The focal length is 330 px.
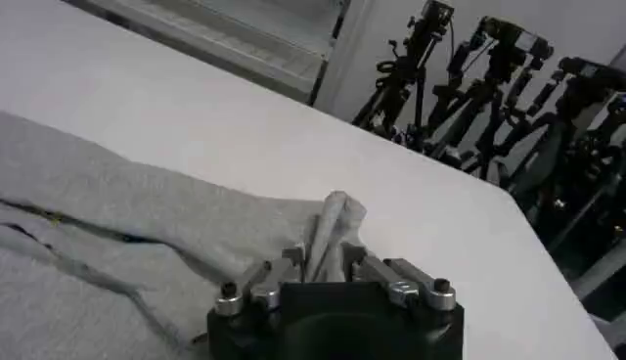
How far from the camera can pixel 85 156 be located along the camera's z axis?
308 mm

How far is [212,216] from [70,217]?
10.9cm

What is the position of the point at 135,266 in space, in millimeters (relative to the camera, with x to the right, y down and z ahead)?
(-135, 60, 239)

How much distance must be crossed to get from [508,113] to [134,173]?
1232mm

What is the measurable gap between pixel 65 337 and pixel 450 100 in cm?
109.4

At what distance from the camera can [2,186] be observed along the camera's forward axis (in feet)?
0.84

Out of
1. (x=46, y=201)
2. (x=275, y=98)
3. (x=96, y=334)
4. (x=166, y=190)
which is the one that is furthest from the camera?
(x=275, y=98)

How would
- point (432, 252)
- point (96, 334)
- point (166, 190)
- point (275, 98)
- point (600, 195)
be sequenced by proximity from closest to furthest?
1. point (96, 334)
2. point (166, 190)
3. point (432, 252)
4. point (275, 98)
5. point (600, 195)

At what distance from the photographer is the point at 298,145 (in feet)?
1.60

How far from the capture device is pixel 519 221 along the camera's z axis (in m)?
0.55

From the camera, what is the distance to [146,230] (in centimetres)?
26.4

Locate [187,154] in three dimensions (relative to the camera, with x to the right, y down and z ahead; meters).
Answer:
(-0.150, -0.037, 0.373)

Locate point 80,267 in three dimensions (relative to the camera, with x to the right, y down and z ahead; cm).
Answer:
(-16.9, 5.8, 22.8)

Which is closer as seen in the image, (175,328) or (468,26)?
(175,328)

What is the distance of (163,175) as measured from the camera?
1.057 feet

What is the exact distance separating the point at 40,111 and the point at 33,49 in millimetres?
181

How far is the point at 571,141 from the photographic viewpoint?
1067 mm

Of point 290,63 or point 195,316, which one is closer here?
point 195,316

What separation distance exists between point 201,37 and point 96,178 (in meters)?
0.85

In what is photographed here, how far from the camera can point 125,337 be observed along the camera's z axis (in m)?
0.19

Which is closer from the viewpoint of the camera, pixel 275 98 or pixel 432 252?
pixel 432 252

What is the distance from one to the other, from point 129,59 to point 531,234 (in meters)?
0.72

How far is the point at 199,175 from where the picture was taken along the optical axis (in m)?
0.35
